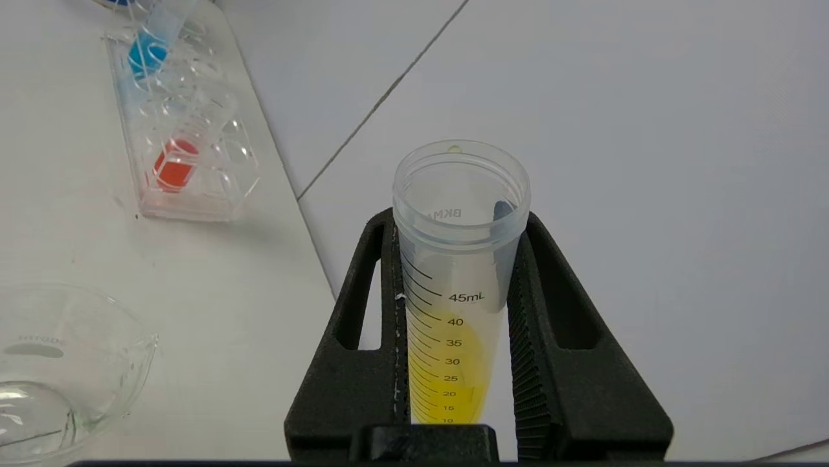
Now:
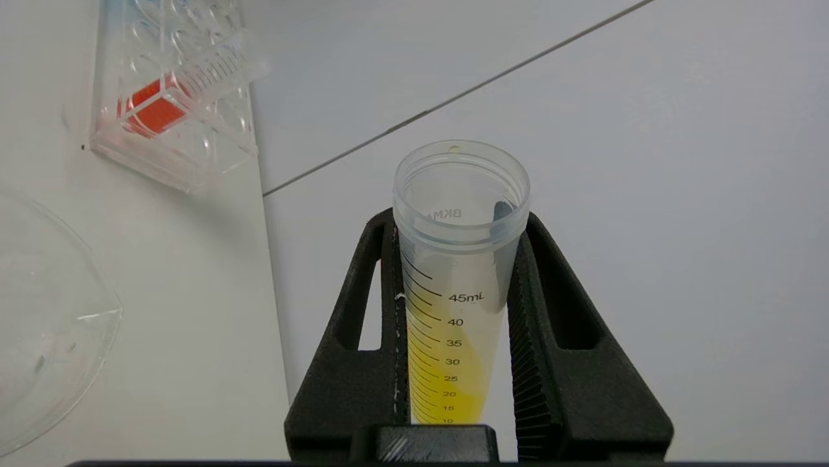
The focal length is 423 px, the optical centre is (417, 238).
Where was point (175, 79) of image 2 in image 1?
[174, 142]
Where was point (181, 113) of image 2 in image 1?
[189, 166]
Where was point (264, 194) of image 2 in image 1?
[298, 198]
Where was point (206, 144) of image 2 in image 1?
[226, 178]
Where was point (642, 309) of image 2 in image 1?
[630, 208]
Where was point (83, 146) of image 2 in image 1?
[136, 215]
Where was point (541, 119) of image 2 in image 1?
[499, 47]
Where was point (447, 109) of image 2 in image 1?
[417, 69]
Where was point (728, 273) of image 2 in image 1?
[708, 147]
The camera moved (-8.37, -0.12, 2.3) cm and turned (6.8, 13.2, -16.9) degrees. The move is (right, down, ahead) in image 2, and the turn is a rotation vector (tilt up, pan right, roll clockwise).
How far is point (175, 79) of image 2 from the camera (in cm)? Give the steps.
In image 1: (174, 142)
Lens distortion: small
Without the rotation = (174, 142) rotated by (-6.8, -13.2, 16.9) degrees = (74, 91)
Parallax in x = 74 − 175 = -101 px
Pixels from centre = 74 − 417 = -343 px
Depth = (focal length × move right − pixels from centre × move ahead) ÷ parallax = (423 × (-8.37) − (-343) × 2.3) ÷ (-101) = (-3540.51 − (-788.9)) ÷ (-101) = -2751.61 ÷ (-101) = 27.2 cm
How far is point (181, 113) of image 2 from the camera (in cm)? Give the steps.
In image 1: (189, 166)
Lens distortion: small
Without the rotation = (189, 166) rotated by (-6.8, -13.2, 16.9) degrees = (82, 122)
Parallax in x = 82 − 181 = -99 px
Pixels from centre = 82 − 417 = -335 px
Depth = (focal length × move right − pixels from centre × move ahead) ÷ parallax = (423 × (-8.37) − (-335) × 2.3) ÷ (-99) = (-3540.51 − (-770.5)) ÷ (-99) = -2770.01 ÷ (-99) = 28.0 cm
